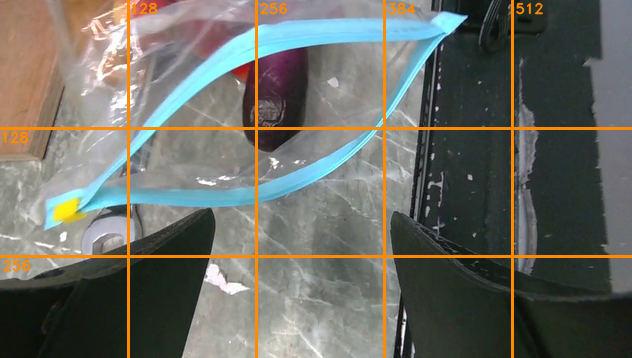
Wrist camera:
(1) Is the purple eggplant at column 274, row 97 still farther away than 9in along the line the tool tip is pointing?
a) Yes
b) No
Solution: b) No
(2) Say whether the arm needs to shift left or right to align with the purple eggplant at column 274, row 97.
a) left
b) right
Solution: a) left
